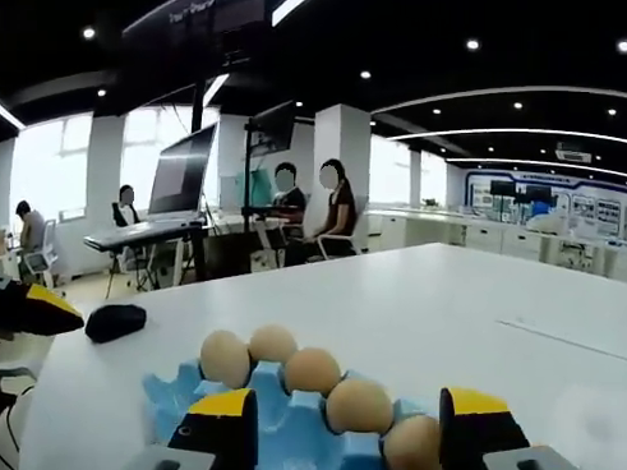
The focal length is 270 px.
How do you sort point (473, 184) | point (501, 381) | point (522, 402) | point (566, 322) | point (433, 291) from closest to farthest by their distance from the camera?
point (522, 402) < point (501, 381) < point (566, 322) < point (433, 291) < point (473, 184)

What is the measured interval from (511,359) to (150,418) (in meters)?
0.345

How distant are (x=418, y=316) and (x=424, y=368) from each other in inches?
5.08

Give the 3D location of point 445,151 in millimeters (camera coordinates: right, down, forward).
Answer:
(2676, -1831, 4985)

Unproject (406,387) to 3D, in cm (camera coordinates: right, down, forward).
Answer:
(7.7, 12.9, 19.2)

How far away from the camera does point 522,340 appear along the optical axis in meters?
0.234

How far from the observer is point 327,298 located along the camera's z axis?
0.425m

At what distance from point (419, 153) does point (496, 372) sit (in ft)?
17.546

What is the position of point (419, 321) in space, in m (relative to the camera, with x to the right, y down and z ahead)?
(0.139, 0.113, 0.324)

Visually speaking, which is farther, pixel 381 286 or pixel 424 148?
pixel 424 148

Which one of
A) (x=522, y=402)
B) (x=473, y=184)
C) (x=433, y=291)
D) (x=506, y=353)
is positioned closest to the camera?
(x=522, y=402)

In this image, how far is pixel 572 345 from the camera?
0.630 ft

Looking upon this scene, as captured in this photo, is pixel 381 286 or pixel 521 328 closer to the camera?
pixel 521 328

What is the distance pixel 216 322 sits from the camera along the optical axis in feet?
1.101

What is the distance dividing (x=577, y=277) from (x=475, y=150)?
5.758 meters

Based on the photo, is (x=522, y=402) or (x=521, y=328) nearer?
(x=522, y=402)

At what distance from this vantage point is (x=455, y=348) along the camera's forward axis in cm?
24.5

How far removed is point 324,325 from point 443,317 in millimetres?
165

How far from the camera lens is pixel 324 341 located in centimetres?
28.4

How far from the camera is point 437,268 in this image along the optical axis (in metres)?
0.603

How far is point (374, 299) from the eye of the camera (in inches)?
16.26

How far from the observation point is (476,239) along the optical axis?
2.731 meters

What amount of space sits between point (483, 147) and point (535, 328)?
6139 mm
